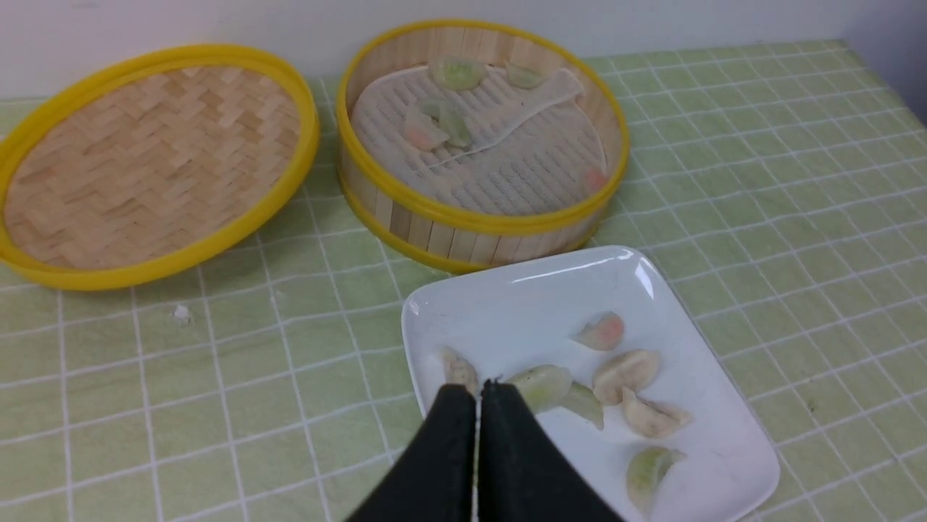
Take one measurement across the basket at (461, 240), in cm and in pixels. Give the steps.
True size ≈ 25.1 cm
Edge pixels: (339, 150), (628, 140)
Apparent size = √((628 - 339)² + (150 - 140)²) = 289 px
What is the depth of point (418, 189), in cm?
54.0
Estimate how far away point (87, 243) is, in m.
0.479
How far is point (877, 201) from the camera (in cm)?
69.9
